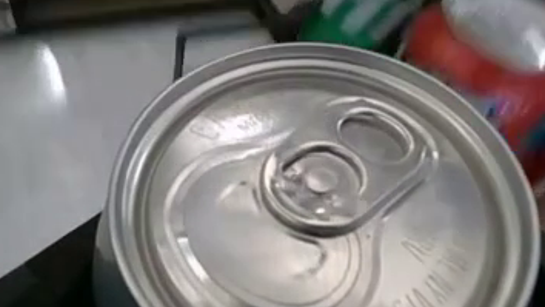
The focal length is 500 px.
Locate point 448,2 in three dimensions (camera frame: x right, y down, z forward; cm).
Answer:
(7.0, -6.0, 20.2)

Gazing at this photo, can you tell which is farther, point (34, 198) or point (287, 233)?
point (34, 198)

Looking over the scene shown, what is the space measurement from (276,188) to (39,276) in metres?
0.036

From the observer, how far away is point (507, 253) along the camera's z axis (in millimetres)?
67

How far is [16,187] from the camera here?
1.295 feet

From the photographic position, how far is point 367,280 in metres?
0.061

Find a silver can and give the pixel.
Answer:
(319,222)

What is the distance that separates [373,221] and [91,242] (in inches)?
1.78

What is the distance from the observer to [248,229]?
0.208 feet

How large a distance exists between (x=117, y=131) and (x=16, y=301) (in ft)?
1.346

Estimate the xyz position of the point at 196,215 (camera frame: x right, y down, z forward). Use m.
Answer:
(-0.010, 0.008, 0.065)

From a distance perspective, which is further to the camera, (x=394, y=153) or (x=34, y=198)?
(x=34, y=198)

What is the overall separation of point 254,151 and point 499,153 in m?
0.035

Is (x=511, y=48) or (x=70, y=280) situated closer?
(x=70, y=280)

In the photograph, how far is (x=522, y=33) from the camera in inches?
7.93

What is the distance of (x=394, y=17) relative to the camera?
0.250 meters

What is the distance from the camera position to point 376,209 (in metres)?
0.066

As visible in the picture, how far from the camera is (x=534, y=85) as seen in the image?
7.49 inches
